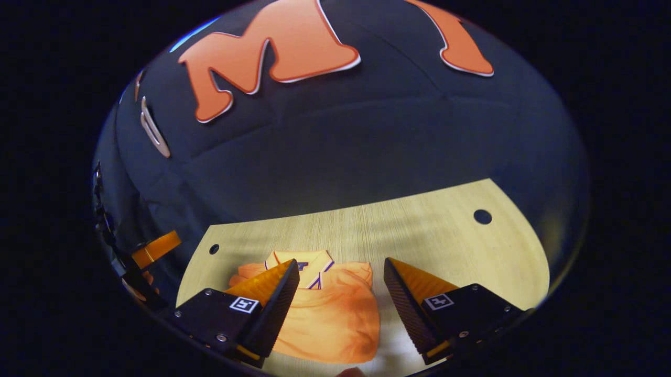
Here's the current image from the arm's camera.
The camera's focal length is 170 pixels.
Question: From where the camera is, is the wooden table near <419, 230> the more distant one compared to the orange shirt near <328, 314>?
Answer: yep

Question: Estimate the distance between the camera and point <252, 93>.
Answer: 22.7cm

Question: Camera-to-point <286, 117> range?
Answer: 27.3cm

Question: How far is the orange shirt near <328, 314> away from the wooden table near <419, 230>?
Answer: 27.4cm

Question: closest to cam between point <262, 225> and point <406, 213>?
Answer: point <406, 213>

Question: What's the distance from my viewpoint to point <375, 213>?
Answer: 42.0cm

Question: What's the spatial distance between point <338, 173> and point <286, 117>?
Answer: 17.9cm

